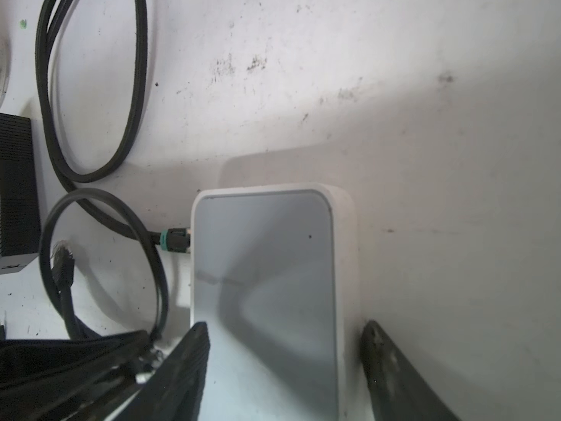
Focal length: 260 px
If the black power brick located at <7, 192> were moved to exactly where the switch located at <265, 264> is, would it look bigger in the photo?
Yes.

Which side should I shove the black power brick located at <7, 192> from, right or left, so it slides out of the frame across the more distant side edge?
Left.

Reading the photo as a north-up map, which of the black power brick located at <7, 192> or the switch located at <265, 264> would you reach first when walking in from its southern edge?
The switch.

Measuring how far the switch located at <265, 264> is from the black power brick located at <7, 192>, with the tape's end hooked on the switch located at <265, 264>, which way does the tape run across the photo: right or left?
Left.

